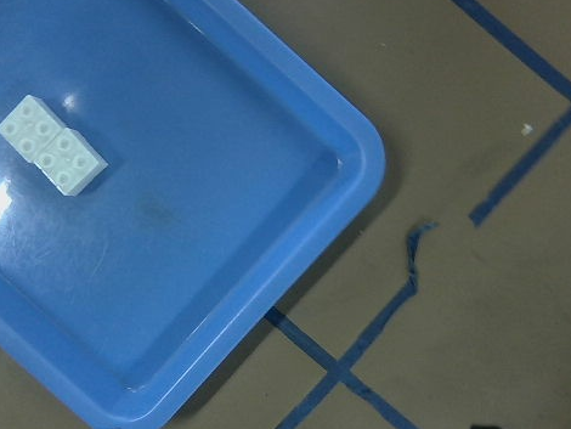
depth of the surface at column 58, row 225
The surface at column 58, row 225 sits about 15.1 in away.
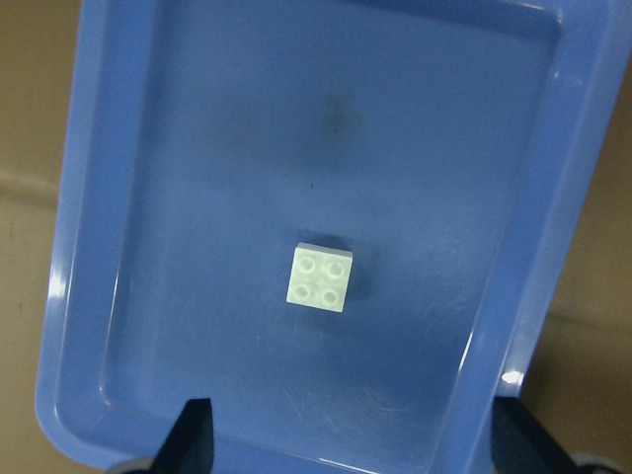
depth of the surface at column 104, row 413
The surface at column 104, row 413 sits about 12.1 in away.
